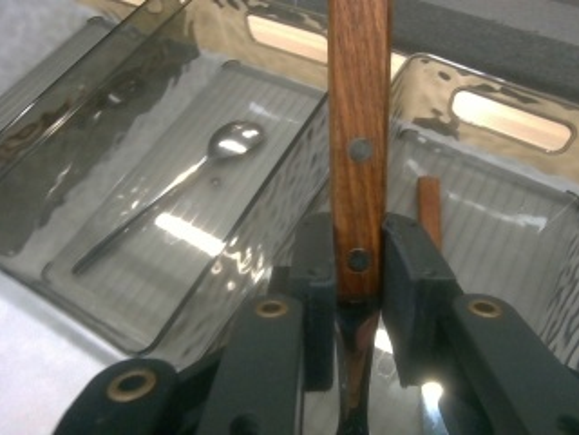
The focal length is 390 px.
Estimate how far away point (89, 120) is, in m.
0.285
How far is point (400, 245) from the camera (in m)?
0.083
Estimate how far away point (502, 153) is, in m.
0.307
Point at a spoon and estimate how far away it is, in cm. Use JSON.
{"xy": [241, 135], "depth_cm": 34.1}
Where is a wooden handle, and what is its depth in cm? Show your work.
Position in the image: (360, 17)
Opposite edges: (332, 150), (386, 150)
Size in the image = 386 - 332 = 54 px
Physical size ≈ 1.1 cm
Distance = focal length · physical size / size in the image = 390 · 1.1 / 54 = 7.9 cm
